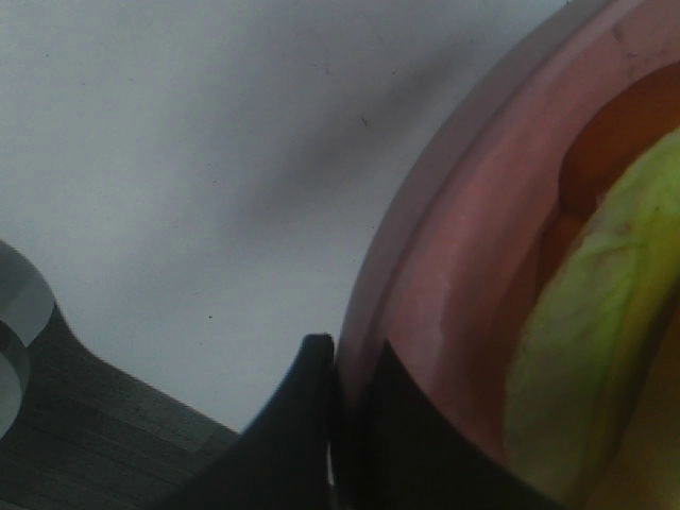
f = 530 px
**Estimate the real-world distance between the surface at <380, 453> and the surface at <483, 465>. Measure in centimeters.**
roughly 1.5 centimeters

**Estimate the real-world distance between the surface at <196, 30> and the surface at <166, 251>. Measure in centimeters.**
roughly 9.6 centimeters

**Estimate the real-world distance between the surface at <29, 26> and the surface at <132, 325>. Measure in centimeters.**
roughly 13.0 centimeters

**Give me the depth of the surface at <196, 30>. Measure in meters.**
I'd estimate 0.216 meters.

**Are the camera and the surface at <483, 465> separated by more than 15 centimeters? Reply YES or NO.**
NO

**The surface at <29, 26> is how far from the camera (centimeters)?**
19.7 centimeters from the camera.

